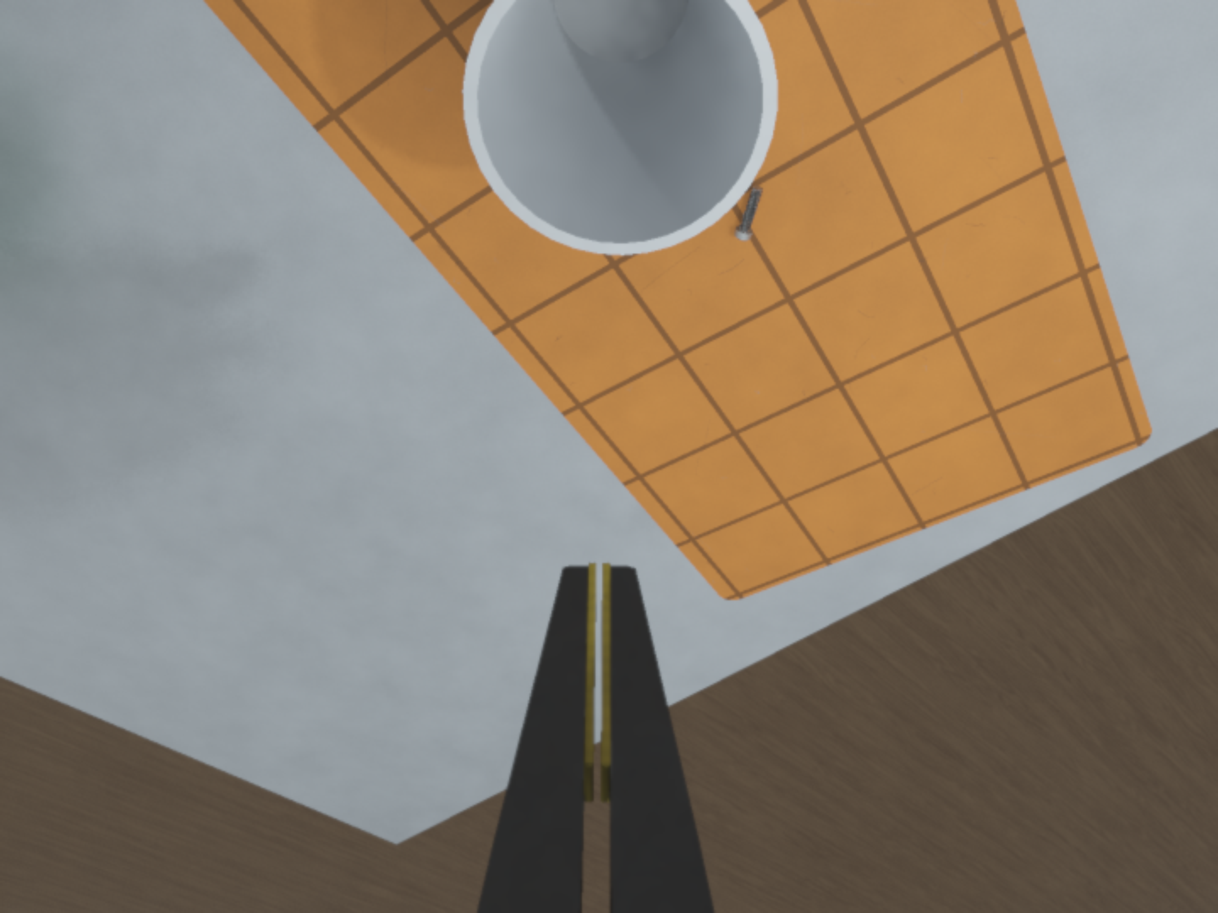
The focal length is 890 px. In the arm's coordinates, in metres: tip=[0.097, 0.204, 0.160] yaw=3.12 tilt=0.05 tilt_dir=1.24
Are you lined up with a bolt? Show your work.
Bolt: at (748, 215)
Going straight down, the gripper lands at: (612, 112)
Error right in the picture: about 0.048 m
Error up in the picture: about -0.033 m
Picture right, in the arm's axes = (cos(yaw), sin(yaw)) = (cos(3.12), sin(3.12)) = (-1.000, 0.022)
Picture up, in the arm's axes = (-sin(yaw), cos(yaw)) = (-0.022, -1.000)
Move = error right * picture right + error up * picture up = 0.048 * (-1.000, 0.022) + (-0.033) * (-0.022, -1.000) = (-0.047, 0.034) m
New position = tip + move = (0.097, 0.204) + (-0.047, 0.034) = (0.050, 0.238) m
Distance to move = sqrt((-0.047)^2 + 0.034^2) = 0.058 m
Lined up (within 0.02 m)? 0.058 >= 0.02, so no
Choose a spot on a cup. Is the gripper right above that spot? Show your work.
Cup: at (619, 115)
Going straight down, the gripper lands at: (612, 112)
Error right in the picture: about 0.002 m
Error up in the picture: about 0.013 m
Picture right, in the arm's axes = (cos(yaw), sin(yaw)) = (cos(3.12), sin(3.12)) = (-1.000, 0.022)
Picture up, in the arm's axes = (-sin(yaw), cos(yaw)) = (-0.022, -1.000)
Move = error right * picture right + error up * picture up = 0.002 * (-1.000, 0.022) + 0.013 * (-0.022, -1.000) = (-0.002, -0.013) m
New position = tip + move = (0.097, 0.204) + (-0.002, -0.013) = (0.095, 0.191) m
Distance to move = sqrt((-0.002)^2 + (-0.013)^2) = 0.013 m
Lined up (within 0.02 m)? 0.013 < 0.02, so yes
